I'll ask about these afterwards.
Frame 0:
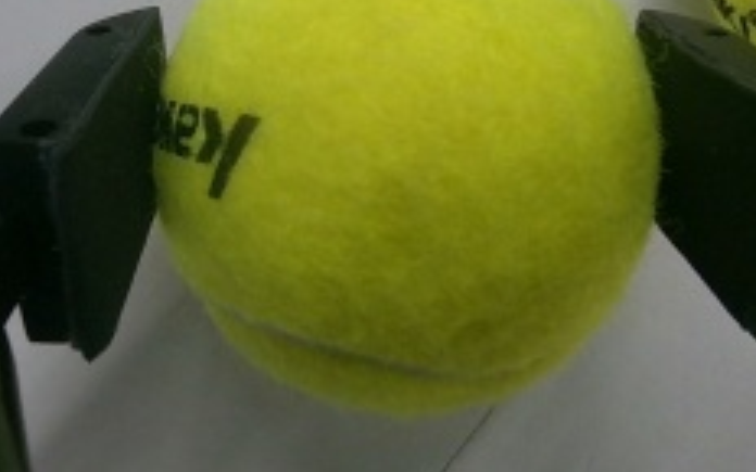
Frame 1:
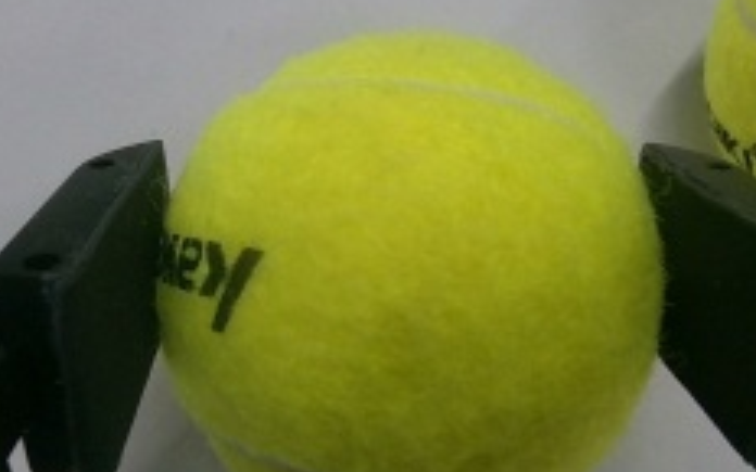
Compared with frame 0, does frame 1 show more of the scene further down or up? up
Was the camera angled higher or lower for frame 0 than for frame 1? lower
